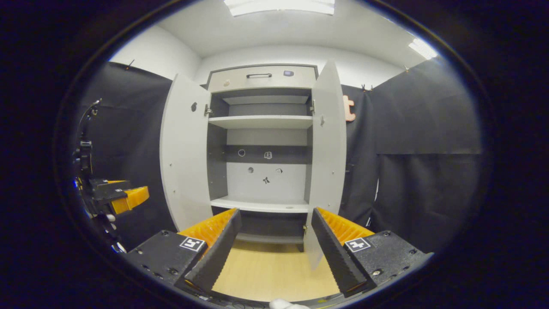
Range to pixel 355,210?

1082 mm.

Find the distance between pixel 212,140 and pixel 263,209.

464 mm.

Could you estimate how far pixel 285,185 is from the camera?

897 mm.

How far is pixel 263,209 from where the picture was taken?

596 mm.

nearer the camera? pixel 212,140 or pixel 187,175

Pixel 187,175.

